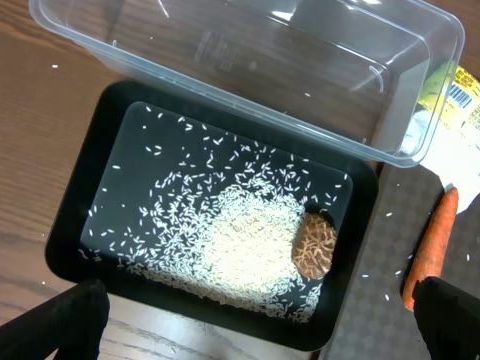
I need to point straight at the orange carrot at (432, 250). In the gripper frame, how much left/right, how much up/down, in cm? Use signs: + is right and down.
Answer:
17.5, 13.9
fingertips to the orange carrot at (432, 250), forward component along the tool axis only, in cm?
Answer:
19.7
